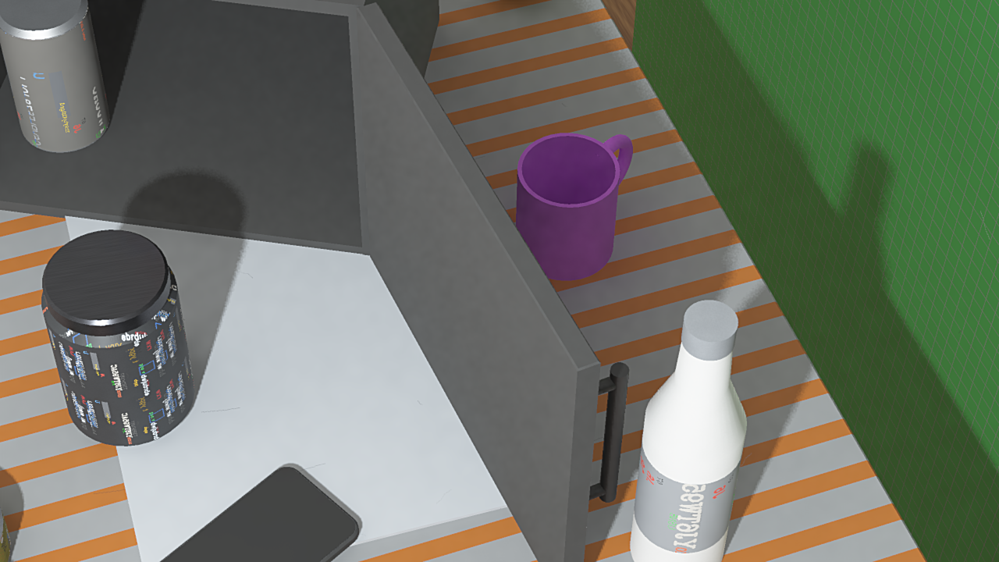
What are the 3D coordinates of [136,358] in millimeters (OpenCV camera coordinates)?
(-227, 49, 1239)

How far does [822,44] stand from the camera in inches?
65.43

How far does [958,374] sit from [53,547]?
72.7cm

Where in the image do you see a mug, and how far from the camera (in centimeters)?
(570, 181), 143.2 centimeters

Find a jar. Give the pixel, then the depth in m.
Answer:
(118,337), 1.224 m

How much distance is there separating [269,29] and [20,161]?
0.23m

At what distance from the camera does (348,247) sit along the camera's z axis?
4.653 ft

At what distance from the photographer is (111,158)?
1469 millimetres

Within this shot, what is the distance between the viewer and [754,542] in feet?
4.17

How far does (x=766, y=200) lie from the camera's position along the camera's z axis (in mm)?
1872

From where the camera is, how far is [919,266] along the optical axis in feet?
5.22

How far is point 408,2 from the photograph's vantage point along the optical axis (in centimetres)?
141.6

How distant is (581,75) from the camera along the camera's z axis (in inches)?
60.94

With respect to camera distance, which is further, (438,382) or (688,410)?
(438,382)

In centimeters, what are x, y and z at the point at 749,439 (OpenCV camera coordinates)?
(16.8, 10.6, 132.5)

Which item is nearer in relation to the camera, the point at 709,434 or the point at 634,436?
the point at 709,434

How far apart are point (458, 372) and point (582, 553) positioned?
0.16 m

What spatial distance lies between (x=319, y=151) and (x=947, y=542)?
637 mm

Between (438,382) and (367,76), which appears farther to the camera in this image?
(438,382)
